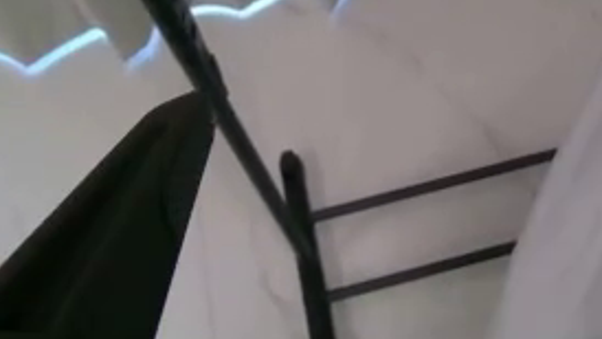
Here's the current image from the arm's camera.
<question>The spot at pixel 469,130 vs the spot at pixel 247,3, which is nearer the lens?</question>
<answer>the spot at pixel 469,130</answer>
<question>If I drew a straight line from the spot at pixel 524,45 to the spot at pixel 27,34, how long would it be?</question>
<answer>about 0.95 metres</answer>
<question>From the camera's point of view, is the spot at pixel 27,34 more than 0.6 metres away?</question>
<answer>yes</answer>
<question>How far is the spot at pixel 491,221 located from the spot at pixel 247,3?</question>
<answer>about 0.67 metres</answer>
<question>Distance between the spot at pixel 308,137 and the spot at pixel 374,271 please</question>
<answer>about 0.29 metres</answer>
